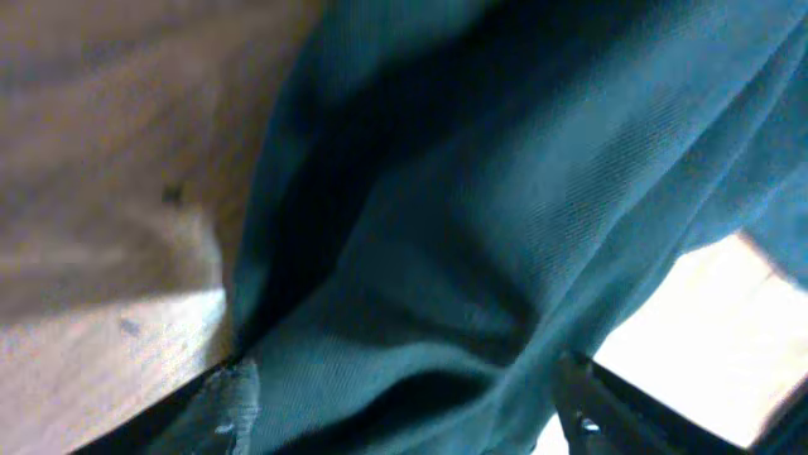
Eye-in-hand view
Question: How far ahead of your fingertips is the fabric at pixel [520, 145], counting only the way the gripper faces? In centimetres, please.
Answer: 2.1 cm forward.

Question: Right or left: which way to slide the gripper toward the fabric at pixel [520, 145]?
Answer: right

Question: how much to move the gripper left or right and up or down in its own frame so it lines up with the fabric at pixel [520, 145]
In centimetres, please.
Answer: 2.7 cm right / 4.8 cm up.

